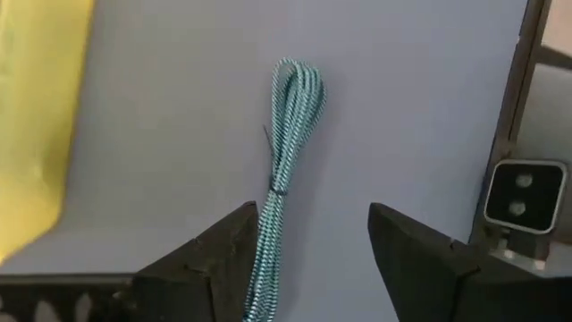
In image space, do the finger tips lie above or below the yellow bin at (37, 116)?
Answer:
In the photo, the finger tips are below the yellow bin at (37, 116).
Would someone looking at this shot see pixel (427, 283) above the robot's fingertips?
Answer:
No.
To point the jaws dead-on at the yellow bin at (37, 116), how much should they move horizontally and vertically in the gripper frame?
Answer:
Shift 12.7 cm to the left and 3.0 cm up.
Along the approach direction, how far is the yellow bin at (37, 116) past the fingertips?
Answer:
3.6 cm along the approach axis.
